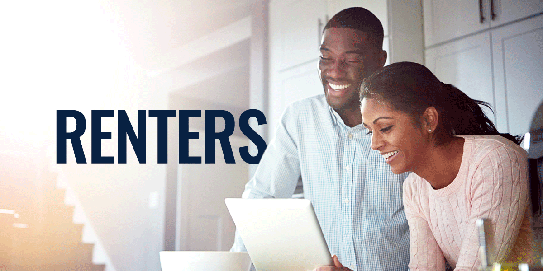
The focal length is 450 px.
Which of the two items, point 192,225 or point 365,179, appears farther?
point 192,225

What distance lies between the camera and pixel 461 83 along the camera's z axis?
215 cm

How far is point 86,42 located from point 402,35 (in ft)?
10.5

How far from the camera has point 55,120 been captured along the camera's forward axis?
456 centimetres

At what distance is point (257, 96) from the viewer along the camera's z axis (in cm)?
296

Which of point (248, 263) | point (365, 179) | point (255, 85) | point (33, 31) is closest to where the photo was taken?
point (248, 263)

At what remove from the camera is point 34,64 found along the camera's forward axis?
4.32m

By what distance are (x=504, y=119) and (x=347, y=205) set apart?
3.44 ft

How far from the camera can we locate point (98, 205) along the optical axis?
4.34 meters

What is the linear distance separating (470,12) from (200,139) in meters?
3.14

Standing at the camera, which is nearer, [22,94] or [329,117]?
[329,117]

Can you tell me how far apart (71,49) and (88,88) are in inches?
16.5

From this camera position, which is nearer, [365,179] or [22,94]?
[365,179]

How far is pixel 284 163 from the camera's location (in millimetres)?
1601

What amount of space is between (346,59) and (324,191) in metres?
0.45

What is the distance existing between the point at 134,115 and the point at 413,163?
3.79 m

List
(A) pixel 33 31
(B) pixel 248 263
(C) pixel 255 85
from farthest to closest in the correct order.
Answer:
(A) pixel 33 31
(C) pixel 255 85
(B) pixel 248 263

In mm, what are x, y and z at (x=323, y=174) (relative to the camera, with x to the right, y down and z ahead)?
(176, 131, 1529)

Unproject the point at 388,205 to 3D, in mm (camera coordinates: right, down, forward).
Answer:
(363, 217, 1397)

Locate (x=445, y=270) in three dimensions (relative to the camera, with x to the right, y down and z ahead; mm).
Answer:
(440, 341, 1138)

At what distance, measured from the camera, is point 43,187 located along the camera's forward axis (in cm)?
437

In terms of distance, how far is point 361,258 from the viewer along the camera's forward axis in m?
1.40

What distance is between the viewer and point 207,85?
15.1 feet
